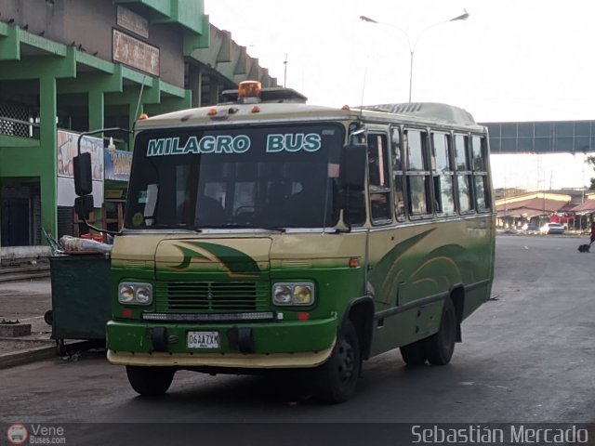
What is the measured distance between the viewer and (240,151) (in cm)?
908

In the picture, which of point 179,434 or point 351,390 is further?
point 351,390

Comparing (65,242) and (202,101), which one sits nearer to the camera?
(65,242)

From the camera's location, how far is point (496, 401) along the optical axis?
30.2 ft

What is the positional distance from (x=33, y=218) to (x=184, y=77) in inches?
418

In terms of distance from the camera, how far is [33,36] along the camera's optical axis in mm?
31094

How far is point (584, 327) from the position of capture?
52.8 feet

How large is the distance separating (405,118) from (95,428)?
4.68 m

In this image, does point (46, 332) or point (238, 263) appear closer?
point (238, 263)

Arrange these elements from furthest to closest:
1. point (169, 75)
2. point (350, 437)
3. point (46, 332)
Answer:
1. point (169, 75)
2. point (46, 332)
3. point (350, 437)

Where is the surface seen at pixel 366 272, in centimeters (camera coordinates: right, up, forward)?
(64, -46, 908)

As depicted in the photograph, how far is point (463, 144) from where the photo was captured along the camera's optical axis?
12.4 metres

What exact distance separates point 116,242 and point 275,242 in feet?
5.21

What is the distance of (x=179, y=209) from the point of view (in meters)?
9.09

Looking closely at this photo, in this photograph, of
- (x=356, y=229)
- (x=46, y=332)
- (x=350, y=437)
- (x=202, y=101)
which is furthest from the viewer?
(x=202, y=101)

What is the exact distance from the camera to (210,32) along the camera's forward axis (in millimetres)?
44375

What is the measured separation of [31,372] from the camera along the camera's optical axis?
38.7 feet

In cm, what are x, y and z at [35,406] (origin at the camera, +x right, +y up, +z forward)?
(-243, -170, 907)

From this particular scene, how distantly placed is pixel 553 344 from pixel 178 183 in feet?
22.9

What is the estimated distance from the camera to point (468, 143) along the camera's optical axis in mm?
12625

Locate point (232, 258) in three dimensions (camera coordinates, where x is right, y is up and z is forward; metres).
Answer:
(-0.56, -0.31, 8.44)

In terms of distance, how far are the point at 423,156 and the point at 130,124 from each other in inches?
1303

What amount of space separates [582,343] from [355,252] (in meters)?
6.36
